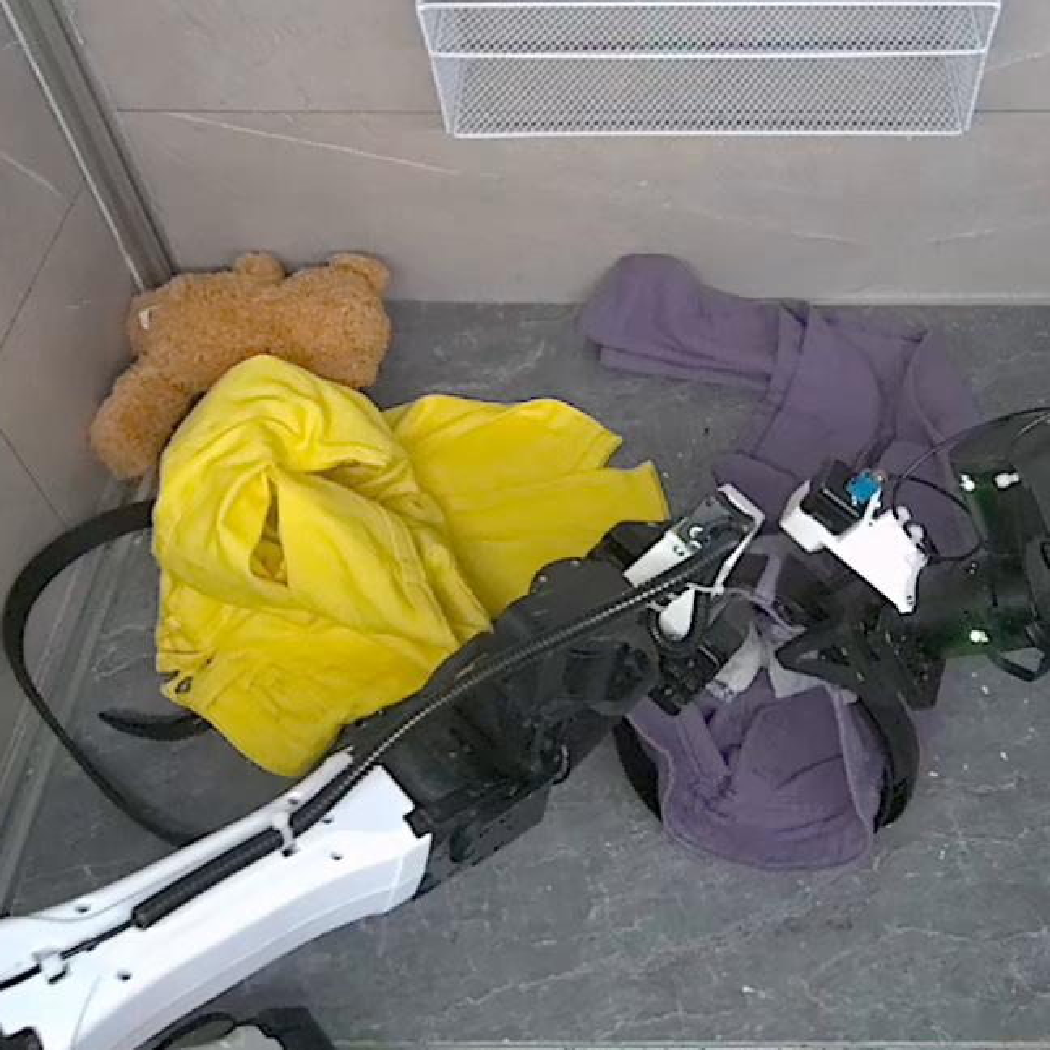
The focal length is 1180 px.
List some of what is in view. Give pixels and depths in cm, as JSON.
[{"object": "white wire mesh basket", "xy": [559, 51], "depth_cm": 95.1}, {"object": "brown teddy bear", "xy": [336, 318], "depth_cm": 108.8}]
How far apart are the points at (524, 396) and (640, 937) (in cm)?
51.0
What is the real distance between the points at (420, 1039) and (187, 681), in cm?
34.0
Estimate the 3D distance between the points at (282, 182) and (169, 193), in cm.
11.8
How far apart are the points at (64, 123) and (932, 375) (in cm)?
82.9
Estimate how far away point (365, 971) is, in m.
0.827
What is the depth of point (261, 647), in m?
0.937
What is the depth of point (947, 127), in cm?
96.7
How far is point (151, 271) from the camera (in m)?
1.185
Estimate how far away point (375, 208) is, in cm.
117.2
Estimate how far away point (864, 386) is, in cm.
113.7
